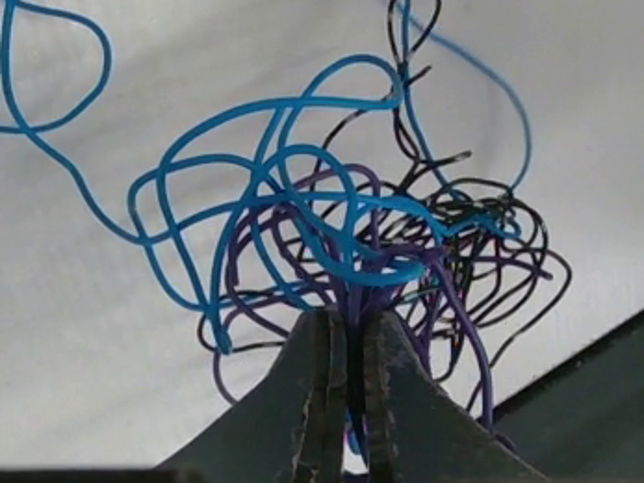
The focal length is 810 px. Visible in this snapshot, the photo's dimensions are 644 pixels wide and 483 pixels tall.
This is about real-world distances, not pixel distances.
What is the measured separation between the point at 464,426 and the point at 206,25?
188mm

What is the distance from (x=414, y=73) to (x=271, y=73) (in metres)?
0.06

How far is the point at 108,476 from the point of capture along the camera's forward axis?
0.03 m

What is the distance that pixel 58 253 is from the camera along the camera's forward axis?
0.805 feet

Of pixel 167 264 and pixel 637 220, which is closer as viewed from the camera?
pixel 167 264

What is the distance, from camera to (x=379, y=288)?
13.7 centimetres

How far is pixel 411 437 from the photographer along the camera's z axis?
86 mm

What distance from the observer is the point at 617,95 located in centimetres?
34.4

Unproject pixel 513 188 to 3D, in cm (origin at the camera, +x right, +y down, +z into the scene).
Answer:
(7.9, -2.2, 33.0)

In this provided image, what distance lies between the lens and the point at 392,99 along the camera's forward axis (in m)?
0.28

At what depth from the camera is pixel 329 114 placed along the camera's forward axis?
27.8cm

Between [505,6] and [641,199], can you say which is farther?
[641,199]

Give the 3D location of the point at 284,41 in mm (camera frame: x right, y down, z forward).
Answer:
(-12, -65, 262)

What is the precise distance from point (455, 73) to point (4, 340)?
0.18 m

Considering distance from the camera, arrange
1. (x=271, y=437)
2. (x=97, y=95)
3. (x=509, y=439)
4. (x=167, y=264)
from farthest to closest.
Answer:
(x=509, y=439)
(x=167, y=264)
(x=97, y=95)
(x=271, y=437)

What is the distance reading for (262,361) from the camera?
29.2 centimetres
